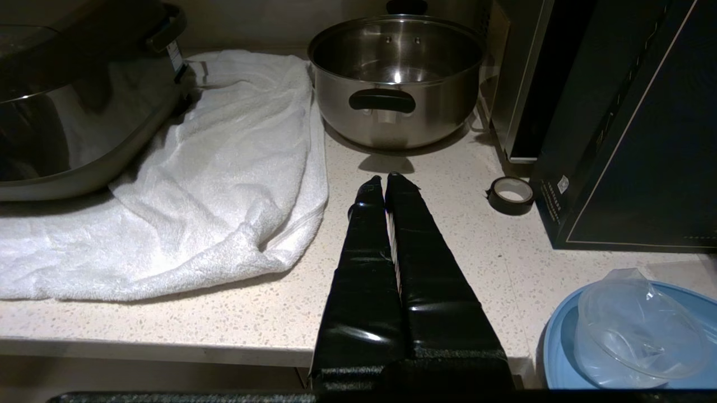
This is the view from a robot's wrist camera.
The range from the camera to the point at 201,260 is 35.6 cm.
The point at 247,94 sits 63.6 cm from the camera.
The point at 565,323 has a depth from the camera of 31.9 cm.
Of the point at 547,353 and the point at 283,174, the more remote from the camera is the point at 283,174.
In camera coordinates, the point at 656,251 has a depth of 38.9 cm.
